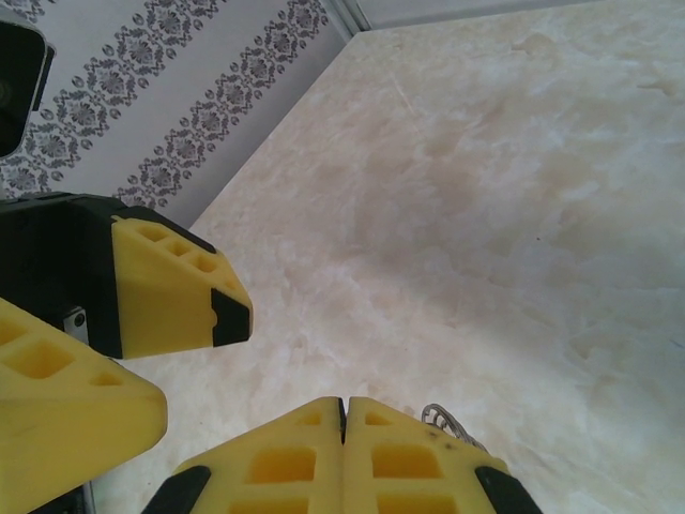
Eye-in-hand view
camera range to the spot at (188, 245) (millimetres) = 164
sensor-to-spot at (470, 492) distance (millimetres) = 57
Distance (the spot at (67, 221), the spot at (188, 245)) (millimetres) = 44
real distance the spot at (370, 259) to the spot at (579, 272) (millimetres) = 176
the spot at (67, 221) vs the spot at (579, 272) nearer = spot at (67, 221)
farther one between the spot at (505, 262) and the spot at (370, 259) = spot at (370, 259)
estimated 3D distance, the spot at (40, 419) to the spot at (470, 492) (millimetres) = 82
